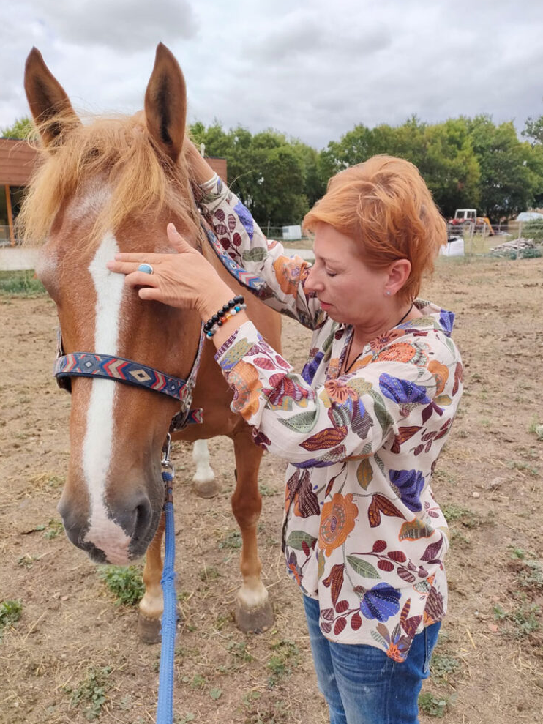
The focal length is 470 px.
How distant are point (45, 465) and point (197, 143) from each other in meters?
3.17

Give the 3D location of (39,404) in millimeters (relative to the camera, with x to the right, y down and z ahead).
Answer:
(-2535, 464, 5154)

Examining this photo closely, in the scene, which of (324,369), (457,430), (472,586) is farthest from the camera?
(457,430)

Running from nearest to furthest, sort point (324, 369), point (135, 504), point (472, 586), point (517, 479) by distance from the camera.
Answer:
point (135, 504), point (324, 369), point (472, 586), point (517, 479)

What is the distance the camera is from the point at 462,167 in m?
40.1

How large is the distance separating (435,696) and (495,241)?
94.3ft

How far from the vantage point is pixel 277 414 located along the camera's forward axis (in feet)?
3.29

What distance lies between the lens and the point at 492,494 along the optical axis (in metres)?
3.51

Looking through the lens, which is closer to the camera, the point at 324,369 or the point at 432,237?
the point at 432,237

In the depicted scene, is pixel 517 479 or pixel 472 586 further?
pixel 517 479

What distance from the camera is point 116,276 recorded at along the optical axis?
1.19m

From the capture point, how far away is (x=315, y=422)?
39.1 inches

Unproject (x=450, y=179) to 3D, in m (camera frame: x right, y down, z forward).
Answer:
(15.24, -15.52, 40.31)

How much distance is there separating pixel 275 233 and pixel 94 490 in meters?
31.2

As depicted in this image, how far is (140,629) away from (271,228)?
99.2 ft

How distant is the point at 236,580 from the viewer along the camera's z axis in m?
2.84

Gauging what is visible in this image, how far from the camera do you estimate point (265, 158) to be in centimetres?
3105

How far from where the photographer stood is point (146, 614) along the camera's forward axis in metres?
2.50

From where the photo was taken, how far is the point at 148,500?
1.17 metres

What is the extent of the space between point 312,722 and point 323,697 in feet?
0.39

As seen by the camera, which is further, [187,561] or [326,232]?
[187,561]

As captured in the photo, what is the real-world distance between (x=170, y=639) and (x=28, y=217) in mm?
1268

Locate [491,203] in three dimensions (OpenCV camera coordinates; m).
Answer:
(22.15, -15.91, 47.66)
